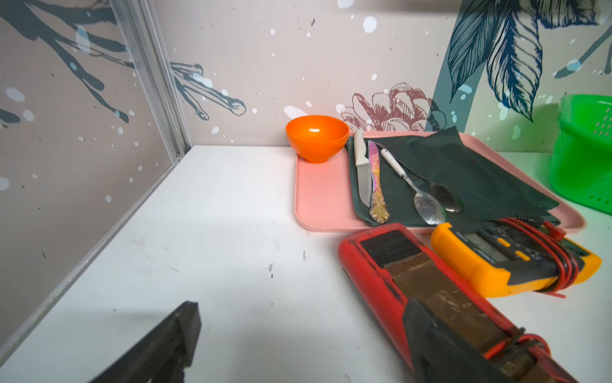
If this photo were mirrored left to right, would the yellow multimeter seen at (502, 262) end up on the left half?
yes
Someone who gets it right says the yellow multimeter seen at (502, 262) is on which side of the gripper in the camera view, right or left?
right
